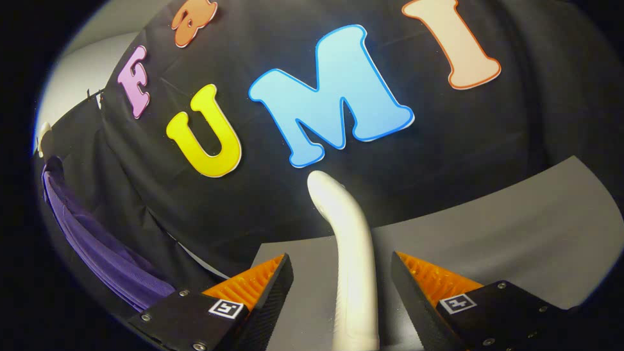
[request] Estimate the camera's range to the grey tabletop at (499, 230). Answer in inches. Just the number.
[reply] 5.8
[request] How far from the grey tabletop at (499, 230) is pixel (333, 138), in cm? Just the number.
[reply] 42.5
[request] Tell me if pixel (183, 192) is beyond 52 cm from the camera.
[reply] Yes.
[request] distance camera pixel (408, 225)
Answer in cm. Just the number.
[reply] 23.2
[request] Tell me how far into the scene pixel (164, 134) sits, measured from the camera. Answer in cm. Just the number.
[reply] 65.1
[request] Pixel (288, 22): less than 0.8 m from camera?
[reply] Yes.
